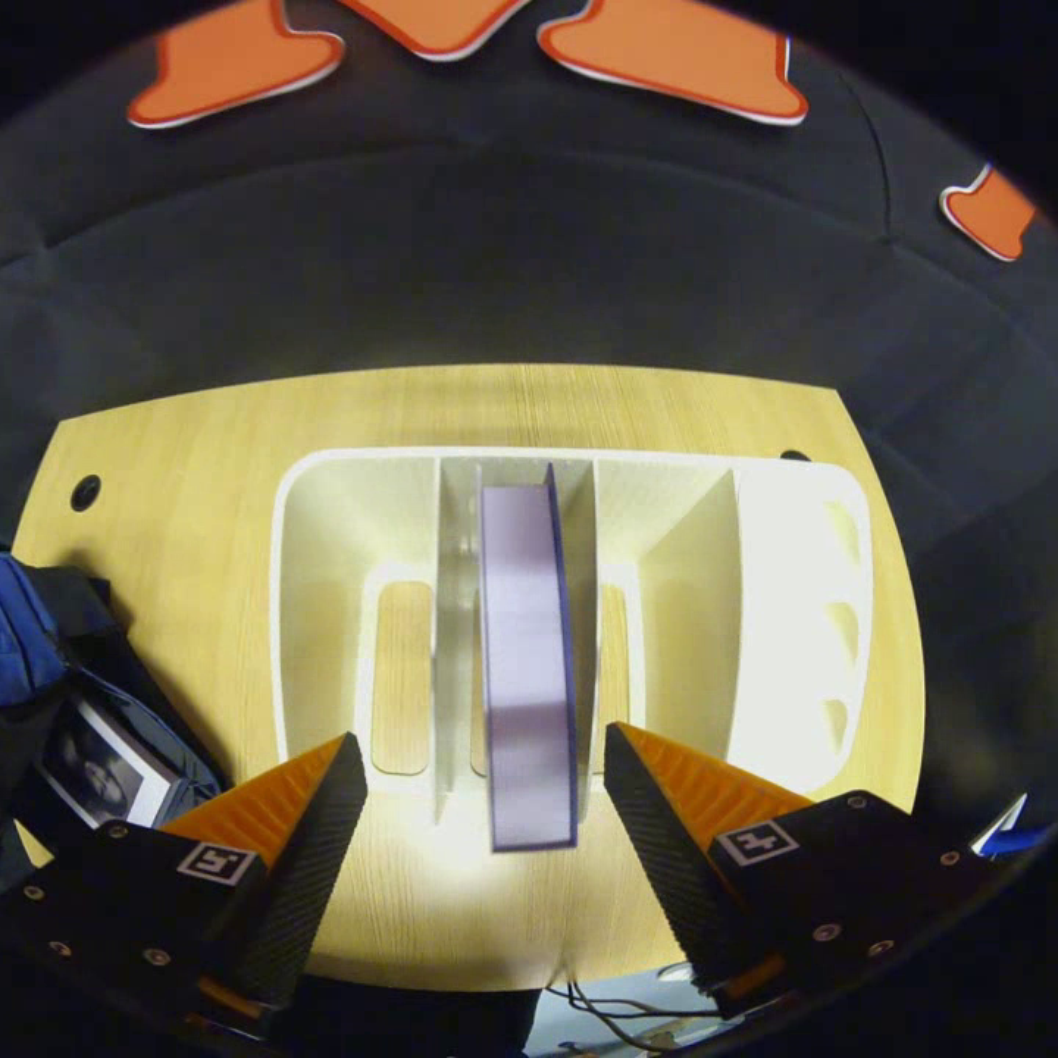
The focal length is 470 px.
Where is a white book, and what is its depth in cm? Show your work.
Location: (520, 531)
Endpoints: (484, 661), (569, 657)
Size in the image = sqrt((569 - 484)^2 + (661 - 657)^2) = 85 px
Real size ≈ 2.8 cm
Depth = focal length * real size / size in the image = 470 * 2.8 / 85 = 15.5 cm
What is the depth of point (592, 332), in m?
0.405
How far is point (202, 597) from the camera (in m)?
0.417
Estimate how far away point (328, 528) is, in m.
0.301
